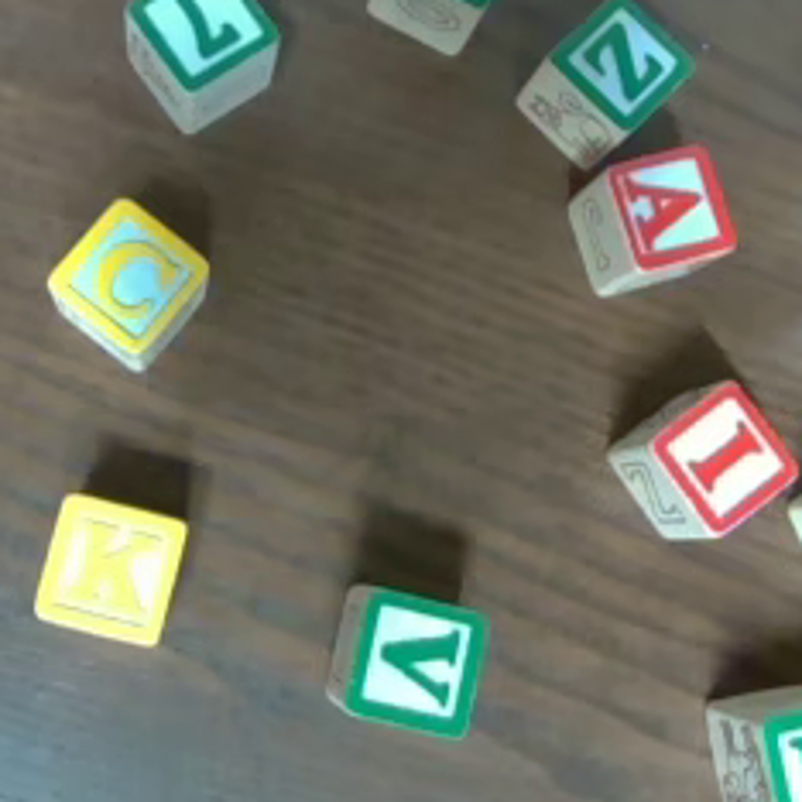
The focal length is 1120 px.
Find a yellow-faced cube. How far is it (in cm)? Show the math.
Location: (114, 543)
Opposite edges: (50, 554), (173, 587)
Size in the image = √((173 − 50)² + (587 − 554)²) = 127 px
True size ≈ 3.0 cm
Depth = focal length × true size / size in the image = 1120 × 3.0 / 127 = 26.5 cm
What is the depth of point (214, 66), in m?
0.285
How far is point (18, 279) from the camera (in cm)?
30.1
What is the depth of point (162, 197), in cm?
30.9
